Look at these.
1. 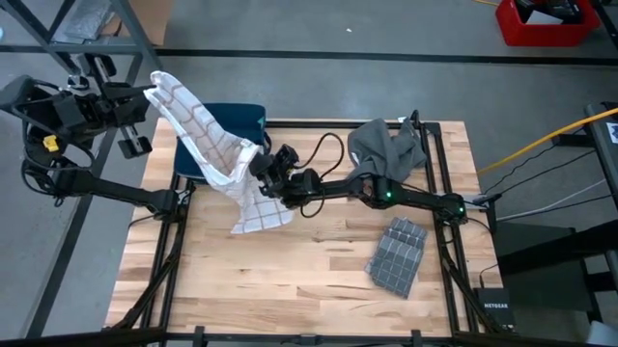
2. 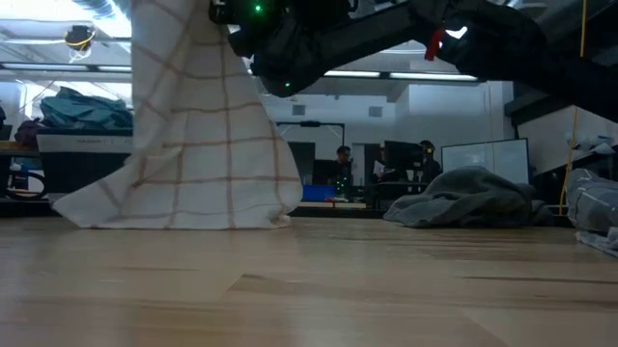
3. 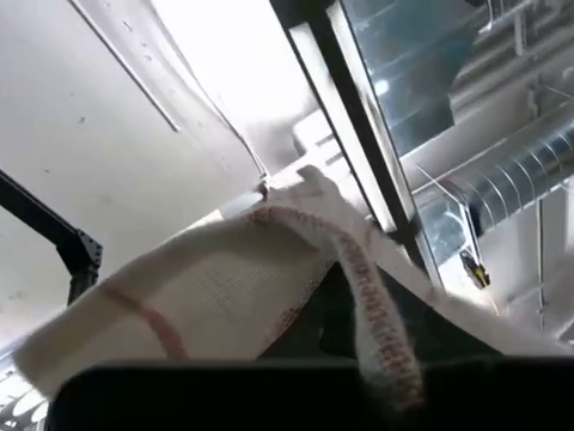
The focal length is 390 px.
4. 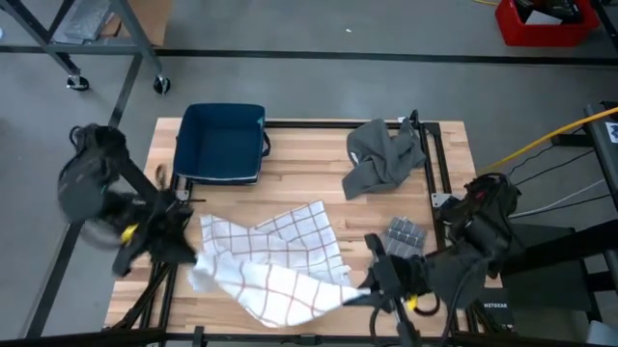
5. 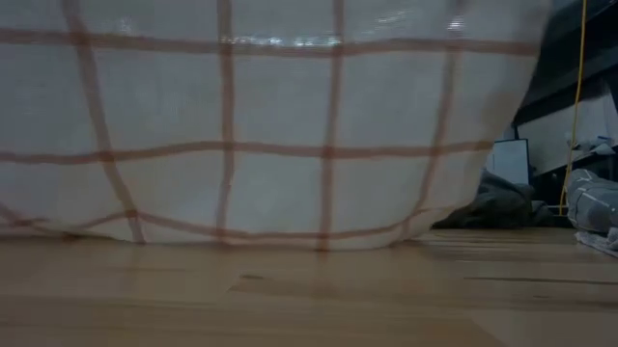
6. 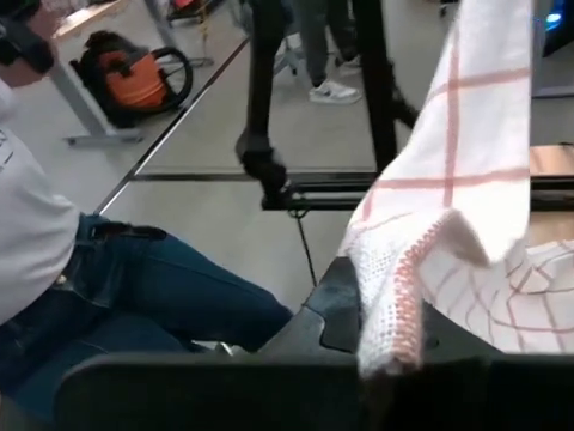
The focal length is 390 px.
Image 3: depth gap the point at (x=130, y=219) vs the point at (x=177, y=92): 35 centimeters
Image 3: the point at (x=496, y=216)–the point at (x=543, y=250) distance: 170 centimeters
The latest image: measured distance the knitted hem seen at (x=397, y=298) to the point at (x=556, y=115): 243 centimeters
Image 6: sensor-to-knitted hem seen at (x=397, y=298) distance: 8 centimeters
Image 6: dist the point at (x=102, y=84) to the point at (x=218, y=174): 120 centimeters
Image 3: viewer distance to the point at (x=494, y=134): 306 centimeters
